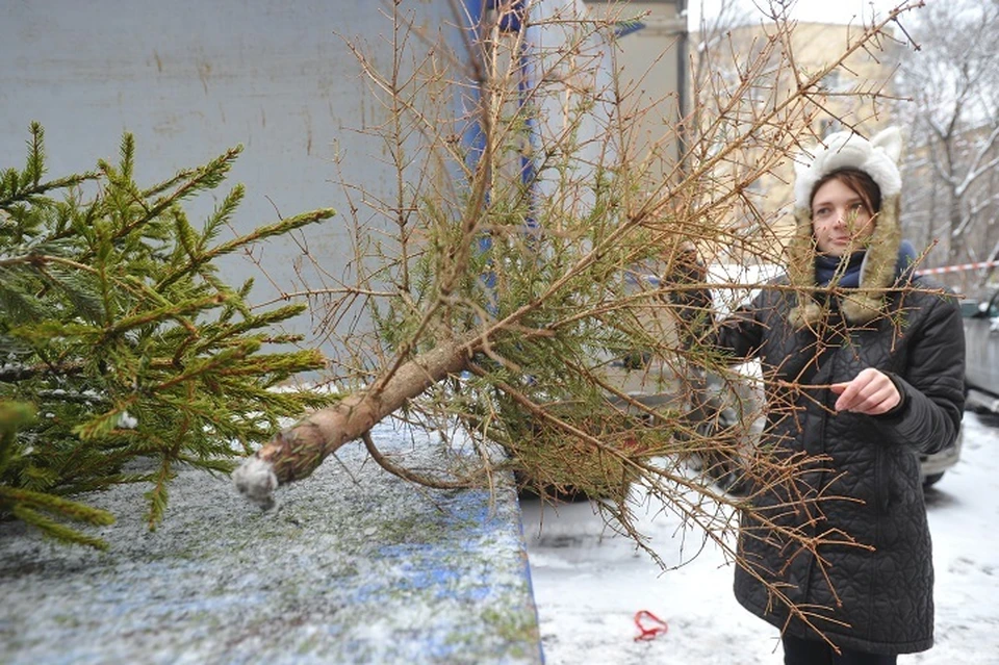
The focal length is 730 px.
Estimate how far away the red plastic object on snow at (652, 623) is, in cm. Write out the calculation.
Edges: (634, 625), (667, 625)
Real size ~ 16.5 cm
Apparent size = 667 - 634 = 33 px
Depth = focal length * real size / apparent size = 730 * 16.5 / 33 = 365.0 cm
